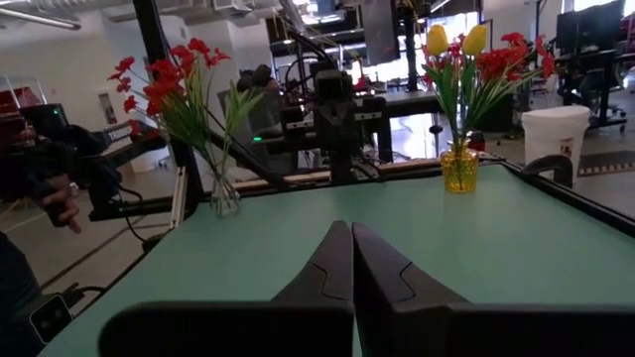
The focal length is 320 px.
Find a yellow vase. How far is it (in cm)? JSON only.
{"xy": [459, 163], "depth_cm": 63.3}
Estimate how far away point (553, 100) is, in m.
4.52
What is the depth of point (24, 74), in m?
4.41
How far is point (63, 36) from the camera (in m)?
4.61
